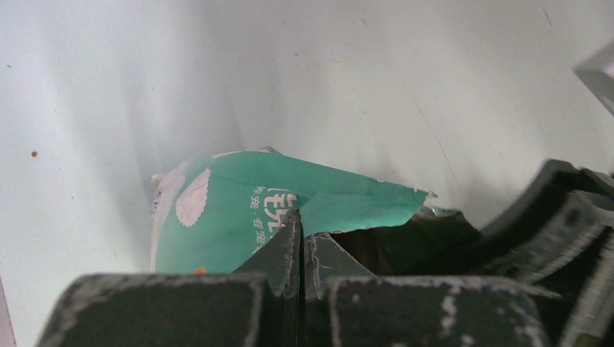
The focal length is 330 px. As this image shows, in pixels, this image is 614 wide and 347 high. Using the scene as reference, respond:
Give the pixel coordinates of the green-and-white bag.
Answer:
[233, 211]

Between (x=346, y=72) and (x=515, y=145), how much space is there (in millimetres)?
245

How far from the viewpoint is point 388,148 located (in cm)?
45.4

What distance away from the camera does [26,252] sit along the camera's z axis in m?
0.50

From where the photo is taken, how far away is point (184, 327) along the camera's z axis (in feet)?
0.10

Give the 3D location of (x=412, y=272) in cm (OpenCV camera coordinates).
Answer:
(6.1, 5.8, 19.3)

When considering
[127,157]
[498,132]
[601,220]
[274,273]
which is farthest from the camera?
[127,157]

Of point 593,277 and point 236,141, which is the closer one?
point 593,277

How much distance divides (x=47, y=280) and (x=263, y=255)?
1.843 feet

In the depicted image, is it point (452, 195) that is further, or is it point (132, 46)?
point (132, 46)

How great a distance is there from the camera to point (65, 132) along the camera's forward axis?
1.649 ft

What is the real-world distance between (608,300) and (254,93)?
43.5cm

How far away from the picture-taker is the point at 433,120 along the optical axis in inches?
17.71

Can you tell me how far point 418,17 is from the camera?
460mm

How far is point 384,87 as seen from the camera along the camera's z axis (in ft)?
1.51

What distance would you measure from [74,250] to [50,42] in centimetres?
32.4

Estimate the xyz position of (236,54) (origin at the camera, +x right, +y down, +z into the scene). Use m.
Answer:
(-0.102, -0.172, 0.483)

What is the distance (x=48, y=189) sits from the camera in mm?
499
